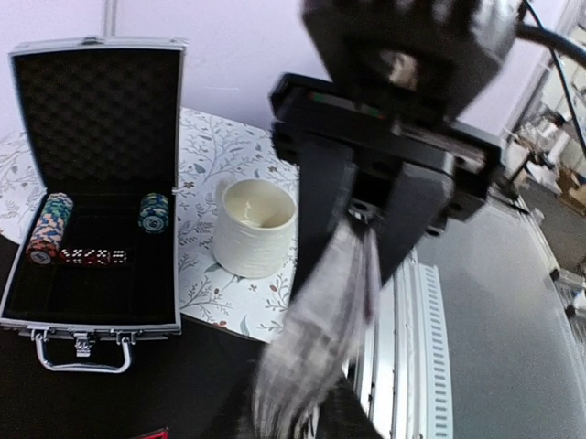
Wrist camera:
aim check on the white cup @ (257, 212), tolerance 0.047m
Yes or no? No.
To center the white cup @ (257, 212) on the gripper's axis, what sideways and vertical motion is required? Left by 0.044m, then down by 0.084m.
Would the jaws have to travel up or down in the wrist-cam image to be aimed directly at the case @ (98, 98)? Up.
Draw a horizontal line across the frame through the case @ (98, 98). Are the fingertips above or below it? Below.
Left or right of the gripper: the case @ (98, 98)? Left.
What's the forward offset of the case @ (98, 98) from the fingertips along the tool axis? About 0.260m.
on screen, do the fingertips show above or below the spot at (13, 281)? Below.
